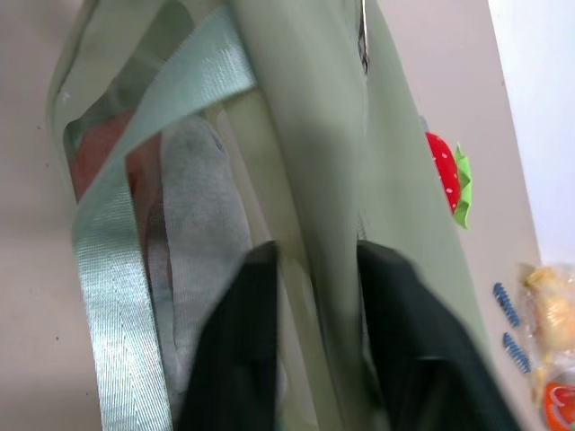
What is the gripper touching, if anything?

Seemingly the pale green bag

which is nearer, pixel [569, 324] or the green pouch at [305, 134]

Of pixel [569, 324] and the green pouch at [305, 134], nearest the camera position is the green pouch at [305, 134].

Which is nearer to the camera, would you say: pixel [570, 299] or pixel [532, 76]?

Of pixel [570, 299] and pixel [532, 76], the shallower in depth is pixel [570, 299].

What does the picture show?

A pale green bag or pouch with a light strap and folded fabric inside lies on a beige surface beneath dark gripper fingers, with a red and green item and a plastic packet nearby.

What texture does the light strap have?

Fine woven ribbing

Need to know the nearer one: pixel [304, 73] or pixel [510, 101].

Measured from the camera, the closer of pixel [304, 73] and pixel [510, 101] is pixel [304, 73].

